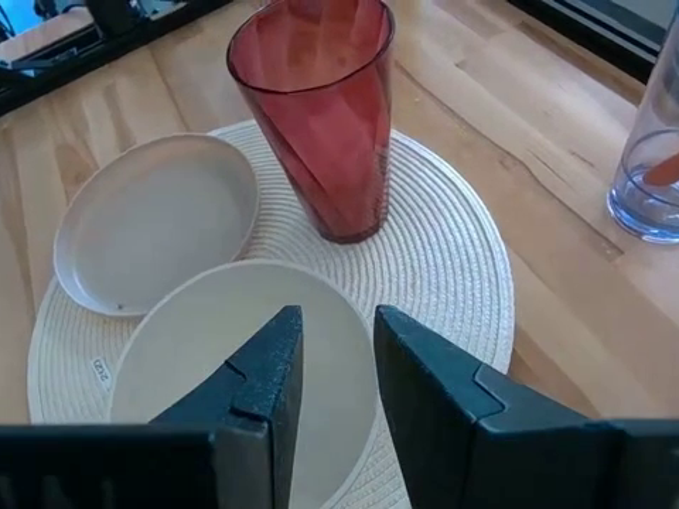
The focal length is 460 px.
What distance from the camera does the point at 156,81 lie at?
52.2cm

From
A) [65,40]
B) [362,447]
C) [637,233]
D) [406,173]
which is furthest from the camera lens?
[65,40]

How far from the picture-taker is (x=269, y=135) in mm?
259

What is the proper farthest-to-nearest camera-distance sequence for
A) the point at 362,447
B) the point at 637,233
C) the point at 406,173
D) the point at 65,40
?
1. the point at 65,40
2. the point at 406,173
3. the point at 637,233
4. the point at 362,447

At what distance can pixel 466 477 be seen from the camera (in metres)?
0.064

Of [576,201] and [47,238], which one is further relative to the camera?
[47,238]

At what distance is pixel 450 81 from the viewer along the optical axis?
43.9 cm

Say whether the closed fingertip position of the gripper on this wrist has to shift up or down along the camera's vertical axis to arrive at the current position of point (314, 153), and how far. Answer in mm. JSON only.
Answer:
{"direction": "up", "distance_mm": 76}

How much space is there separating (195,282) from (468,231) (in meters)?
0.199

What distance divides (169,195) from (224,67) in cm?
18.8

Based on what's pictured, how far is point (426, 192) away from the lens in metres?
0.371

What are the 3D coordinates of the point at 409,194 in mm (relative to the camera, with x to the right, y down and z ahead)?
(55, -48, 373)

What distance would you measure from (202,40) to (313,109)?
0.404 metres

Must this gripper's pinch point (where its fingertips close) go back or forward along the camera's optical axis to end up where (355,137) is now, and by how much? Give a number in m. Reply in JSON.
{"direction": "forward", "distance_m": 0.149}

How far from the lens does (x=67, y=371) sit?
1.094 feet

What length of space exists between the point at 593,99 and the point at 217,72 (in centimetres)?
37.5

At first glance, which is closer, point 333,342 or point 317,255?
point 333,342

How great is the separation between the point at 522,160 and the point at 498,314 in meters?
0.139

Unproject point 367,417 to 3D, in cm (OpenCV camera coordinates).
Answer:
(1.6, 10.0, 28.2)

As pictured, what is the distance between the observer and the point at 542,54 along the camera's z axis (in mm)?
439

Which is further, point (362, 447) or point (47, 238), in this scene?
point (47, 238)

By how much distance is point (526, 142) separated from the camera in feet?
1.266

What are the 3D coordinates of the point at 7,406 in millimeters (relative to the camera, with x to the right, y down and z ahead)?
(-251, 115, 326)

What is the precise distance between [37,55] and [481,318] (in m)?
0.605

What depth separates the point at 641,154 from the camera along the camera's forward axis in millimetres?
286

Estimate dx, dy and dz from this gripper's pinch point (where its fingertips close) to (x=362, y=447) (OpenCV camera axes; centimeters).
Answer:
(1.1, 9.5, 16.3)

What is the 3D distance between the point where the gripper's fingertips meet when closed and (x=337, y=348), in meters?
0.170
